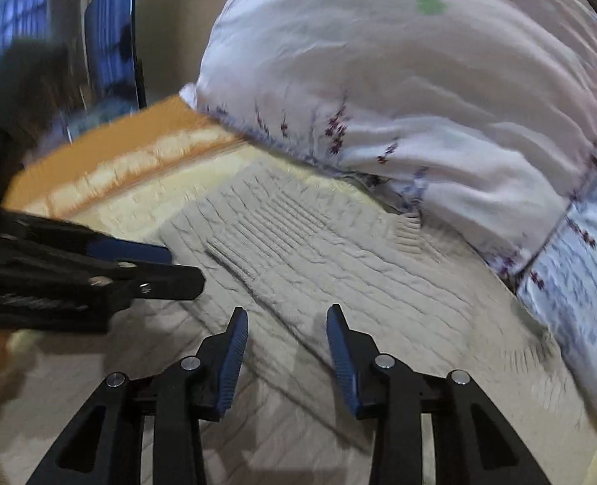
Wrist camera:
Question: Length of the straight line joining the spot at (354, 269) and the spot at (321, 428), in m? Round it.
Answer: 0.11 meters

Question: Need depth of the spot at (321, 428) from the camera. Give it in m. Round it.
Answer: 0.11 meters

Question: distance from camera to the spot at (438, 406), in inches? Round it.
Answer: 2 inches

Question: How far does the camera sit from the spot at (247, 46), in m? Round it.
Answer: 0.23 meters

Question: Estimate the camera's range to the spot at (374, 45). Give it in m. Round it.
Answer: 0.16 meters

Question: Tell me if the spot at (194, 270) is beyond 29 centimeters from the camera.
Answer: no

